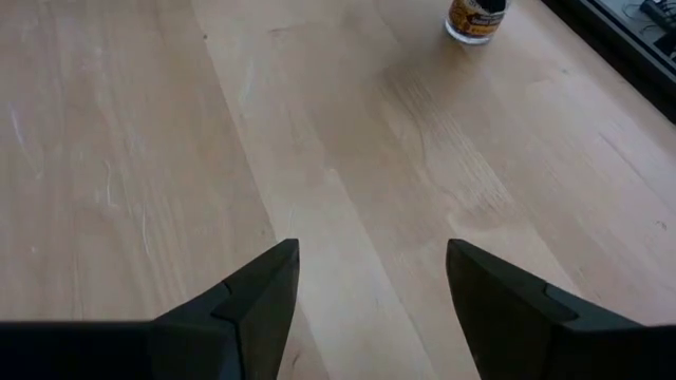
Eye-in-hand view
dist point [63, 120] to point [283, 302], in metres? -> Around 0.206 m.
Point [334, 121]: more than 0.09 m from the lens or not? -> Yep.
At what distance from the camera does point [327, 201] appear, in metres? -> Around 0.195 m.
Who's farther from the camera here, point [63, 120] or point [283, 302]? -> Point [63, 120].
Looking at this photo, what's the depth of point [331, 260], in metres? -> Around 0.179 m.
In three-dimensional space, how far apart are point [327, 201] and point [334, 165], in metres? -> Around 0.025 m.
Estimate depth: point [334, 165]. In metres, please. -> Around 0.207 m.
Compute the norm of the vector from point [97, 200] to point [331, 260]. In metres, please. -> Around 0.130 m.
